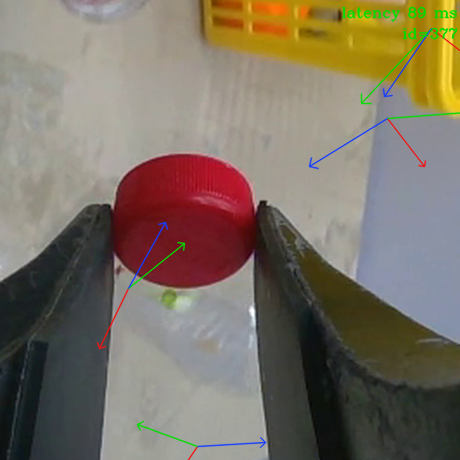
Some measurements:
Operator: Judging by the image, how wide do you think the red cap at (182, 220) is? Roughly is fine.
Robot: about 1 in
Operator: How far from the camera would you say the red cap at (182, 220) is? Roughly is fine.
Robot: about 5 in
